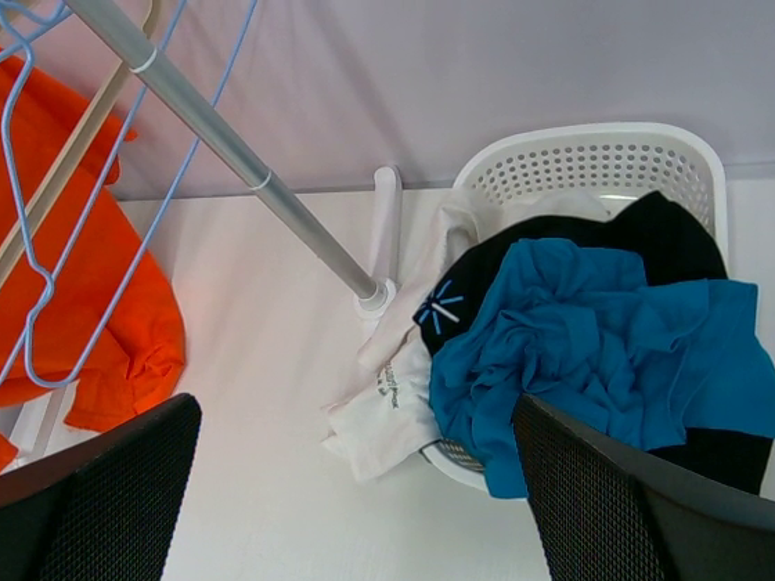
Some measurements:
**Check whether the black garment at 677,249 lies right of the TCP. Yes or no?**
yes

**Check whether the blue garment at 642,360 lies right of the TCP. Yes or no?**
yes

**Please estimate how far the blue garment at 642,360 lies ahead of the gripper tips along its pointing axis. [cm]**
~15.9 cm

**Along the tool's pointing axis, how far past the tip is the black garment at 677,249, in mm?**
~245 mm

